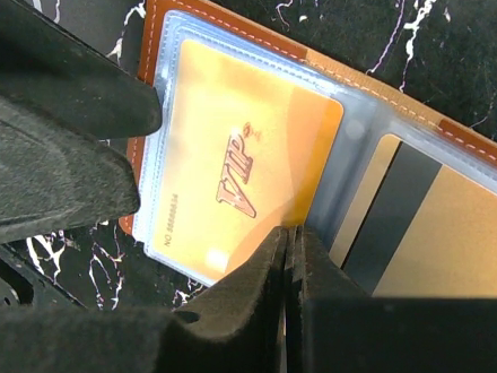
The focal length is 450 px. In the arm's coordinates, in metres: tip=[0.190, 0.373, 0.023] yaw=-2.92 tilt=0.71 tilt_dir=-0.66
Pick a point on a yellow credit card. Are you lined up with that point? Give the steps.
Yellow credit card: at (251, 135)
Going straight down, the gripper lands at: (300, 225)
Error right in the image ≈ -0.011 m
Error up in the image ≈ 0.034 m
Image right, in the arm's axes = (cos(yaw), sin(yaw)) = (cos(-2.92), sin(-2.92)) = (-0.976, -0.220)
Image up, in the arm's axes = (-sin(yaw), cos(yaw)) = (0.220, -0.976)
Move = error right × image right + error up × image up = -0.011 × (-0.976, -0.220) + 0.034 × (0.220, -0.976) = (0.018, -0.031) m
Target = tip + move = (0.190, 0.373) + (0.018, -0.031) = (0.208, 0.342) m
Length of the move = √(0.018² + (-0.031)²) = 0.036 m
Lined up (within 0.02 m)? 0.036 ≥ 0.02, so no
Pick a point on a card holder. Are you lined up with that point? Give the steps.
Card holder: at (424, 208)
Going straight down, the gripper lands at: (300, 225)
Error right in the image ≈ 0.044 m
Error up in the image ≈ 0.020 m
Image right, in the arm's axes = (cos(yaw), sin(yaw)) = (cos(-2.92), sin(-2.92)) = (-0.976, -0.220)
Image up, in the arm's axes = (-sin(yaw), cos(yaw)) = (0.220, -0.976)
Move = error right × image right + error up × image up = 0.044 × (-0.976, -0.220) + 0.020 × (0.220, -0.976) = (-0.039, -0.029) m
Target = tip + move = (0.190, 0.373) + (-0.039, -0.029) = (0.151, 0.344) m
Length of the move = √((-0.039)² + (-0.029)²) = 0.049 m
Lined up (within 0.02 m)? 0.049 ≥ 0.02, so no
